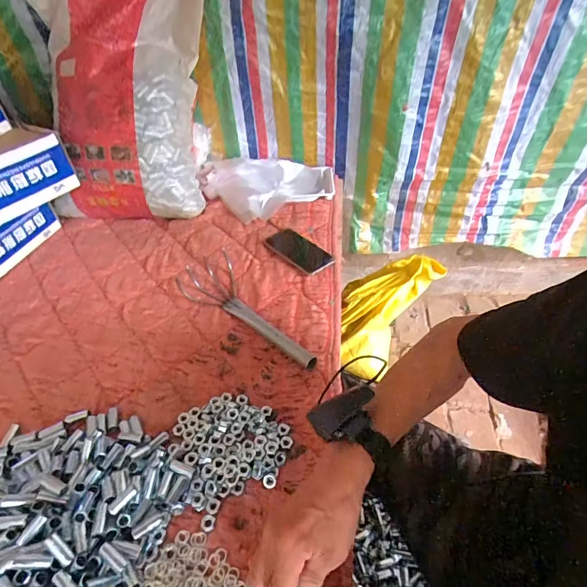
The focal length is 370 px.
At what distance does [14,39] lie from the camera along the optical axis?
74.2 centimetres

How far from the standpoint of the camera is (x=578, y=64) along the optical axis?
777 mm

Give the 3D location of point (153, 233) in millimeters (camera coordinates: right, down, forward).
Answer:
(-306, -131, 819)

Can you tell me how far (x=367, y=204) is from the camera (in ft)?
3.42

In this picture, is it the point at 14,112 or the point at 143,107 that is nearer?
the point at 143,107

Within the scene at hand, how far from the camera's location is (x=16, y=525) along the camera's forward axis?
39.2 centimetres

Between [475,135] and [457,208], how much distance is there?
193 millimetres

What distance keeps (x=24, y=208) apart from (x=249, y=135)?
0.51m

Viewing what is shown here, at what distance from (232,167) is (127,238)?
30.4cm

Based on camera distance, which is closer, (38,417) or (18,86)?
(38,417)

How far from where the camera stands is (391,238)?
1123mm

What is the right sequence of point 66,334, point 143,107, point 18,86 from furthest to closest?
1. point 18,86
2. point 143,107
3. point 66,334

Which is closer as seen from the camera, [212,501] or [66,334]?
[212,501]

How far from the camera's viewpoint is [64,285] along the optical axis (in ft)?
2.35

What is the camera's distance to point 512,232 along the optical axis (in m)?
1.05

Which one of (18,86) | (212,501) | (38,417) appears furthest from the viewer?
(18,86)

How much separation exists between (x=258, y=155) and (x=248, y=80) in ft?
0.62

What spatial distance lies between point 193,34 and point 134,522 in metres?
0.82

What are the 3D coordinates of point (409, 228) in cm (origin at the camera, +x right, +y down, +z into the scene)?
(33.4, -18.6, 107.2)

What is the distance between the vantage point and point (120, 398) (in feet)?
1.84

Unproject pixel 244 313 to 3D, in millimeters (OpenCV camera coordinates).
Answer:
(-87, 36, 661)

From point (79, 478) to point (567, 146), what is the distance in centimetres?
116.3

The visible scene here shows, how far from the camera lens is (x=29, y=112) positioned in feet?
2.80
